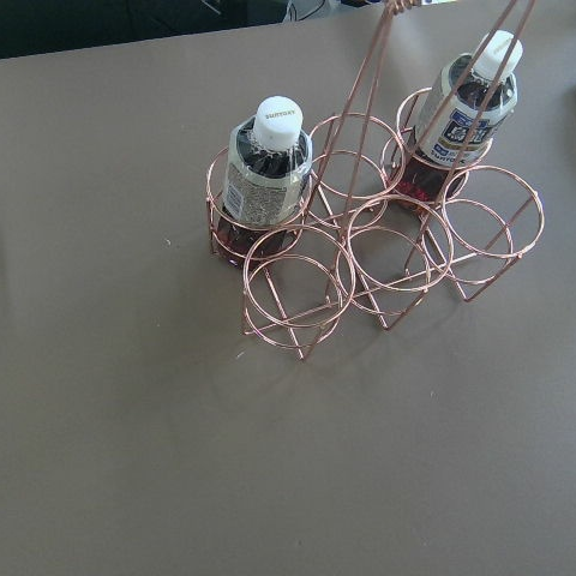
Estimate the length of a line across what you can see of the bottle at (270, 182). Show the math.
Physical size: about 5.7 cm
Endpoints: (225, 176), (304, 187)
Apparent size = sqrt((304 - 225)^2 + (187 - 176)^2) = 80 px
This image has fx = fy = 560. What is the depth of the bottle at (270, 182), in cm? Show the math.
Distance from the camera = focal length * physical size / apparent size = 560 * 5.7 / 80 = 39.9 cm
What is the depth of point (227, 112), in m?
0.62
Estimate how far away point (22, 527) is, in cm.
45.4
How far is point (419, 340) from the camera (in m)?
0.54
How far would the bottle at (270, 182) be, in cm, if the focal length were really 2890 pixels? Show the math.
Distance from the camera = focal length * physical size / apparent size = 2890 * 5.7 / 80 = 205.9 cm
